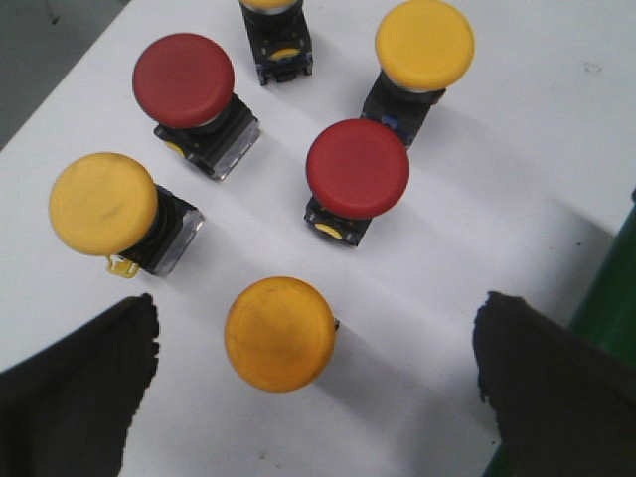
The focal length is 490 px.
[request] A robot computes the horizontal offset from the red button near (184, 74) to the yellow button near (281, 323) in image pixels, with x increasing rightward. Is that offset negative or positive?
[reply] positive
[request] Suppose the red button near (184, 74) was accidentally set down in the yellow button near (281, 323)'s spot. To return it, should it go right or left in this view?
[reply] left
